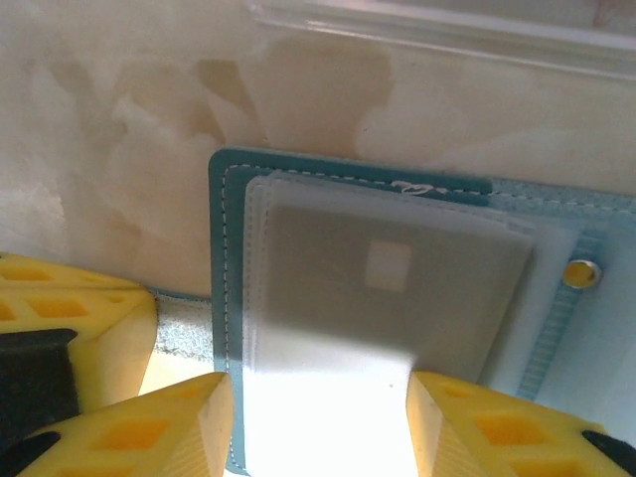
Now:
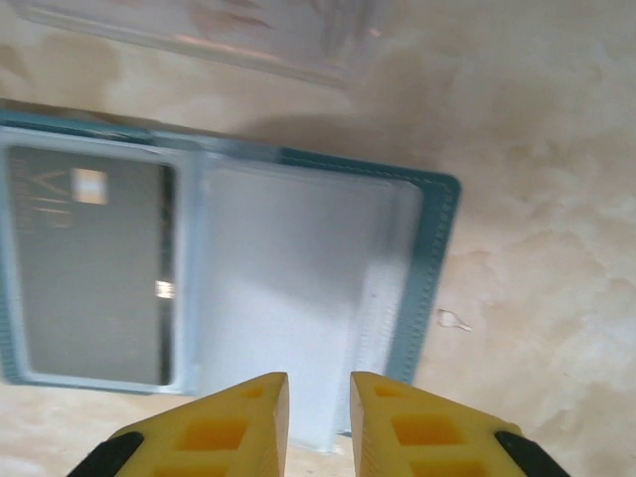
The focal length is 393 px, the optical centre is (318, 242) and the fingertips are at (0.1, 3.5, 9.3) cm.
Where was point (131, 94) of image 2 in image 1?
[401, 129]
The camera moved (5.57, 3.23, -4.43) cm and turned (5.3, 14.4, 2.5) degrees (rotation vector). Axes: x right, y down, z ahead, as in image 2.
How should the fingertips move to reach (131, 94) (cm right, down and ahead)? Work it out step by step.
Match in image 1: (401, 129)
Lens distortion: small
Corrected for the turn = (401, 129) rotated by (-5.3, -14.4, -2.5) degrees = (296, 168)
Disparity in x = 296 - 131 = 165 px
Pixels from centre = 296 - 318 = -22 px
Depth = (focal length * move right - pixels from centre * move ahead) / disparity = (393 * 5.57 - (-22) * (-4.43)) / 165 = (2189.01 - 97.46) / 165 = 2091.55 / 165 = 12.7 cm
Right of the camera = (x - centre x) * depth / focal length = (131 - 318) * 12.7 / 393 = -6.0 cm
Down from the camera = (y - centre y) * depth / focal length = (94 - 242) * 12.7 / 393 = -4.8 cm
From the fingertips = (right, down, depth) - fingertips = (-6.0, -4.8, 12.7) - (0.1, 3.5, 9.3) = (-6.1, -8.3, 3.4) cm
Between the fingers? no
